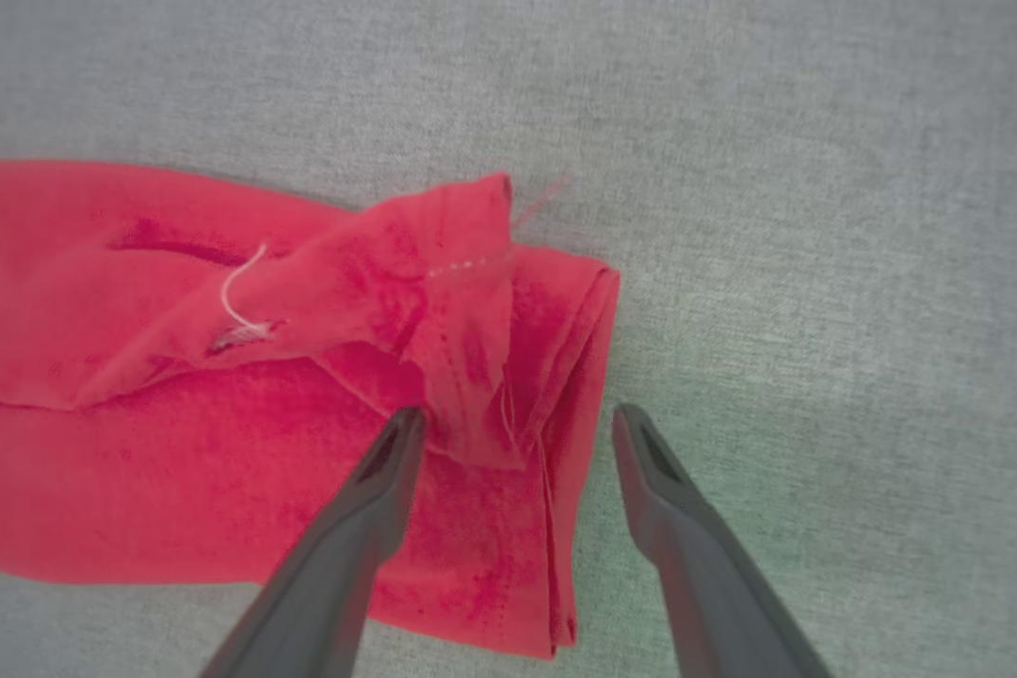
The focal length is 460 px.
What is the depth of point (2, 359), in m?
0.13
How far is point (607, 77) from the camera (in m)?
0.13
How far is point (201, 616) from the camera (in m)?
0.15
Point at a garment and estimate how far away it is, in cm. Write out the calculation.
Pixel: (137, 439)
Edges: (217, 581), (266, 191)
Apparent size = √((266 − 217)² + (581 − 191)²) = 393 px
Actual size ≈ 11.2 cm
Distance = focal length × actual size / apparent size = 460 × 11.2 / 393 = 13.1 cm
